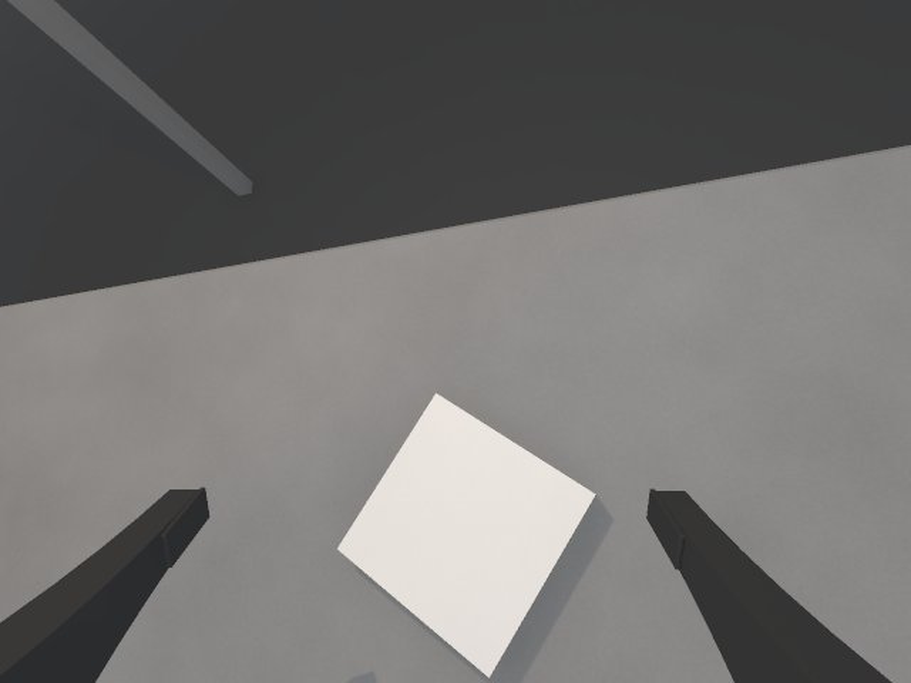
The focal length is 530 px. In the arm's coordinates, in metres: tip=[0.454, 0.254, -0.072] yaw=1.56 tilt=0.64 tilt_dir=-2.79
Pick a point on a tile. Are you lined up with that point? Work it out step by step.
Tile: pixel (466, 530)
Going straight down, the gripper lands at: (456, 502)
Gap right in the picture ≈ 0.002 m
Gap up in the picture ≈ -0.007 m
Picture right, in the arm's axes = (cos(yaw), sin(yaw)) = (cos(1.56), sin(1.56)) = (0.011, 1.000)
Picture up, in the arm's axes = (-sin(yaw), cos(yaw)) = (-1.000, 0.011)
Move = gap right × picture right + gap up × picture up = 0.002 × (0.011, 1.000) + (-0.007) × (-1.000, 0.011) = (0.007, 0.002) m
New position = tip + move = (0.454, 0.254) + (0.007, 0.002) = (0.461, 0.256) m
Distance to move = √(0.007² + 0.002²) = 0.007 m
Lined up (within 0.02 m)? 0.007 < 0.02, so yes
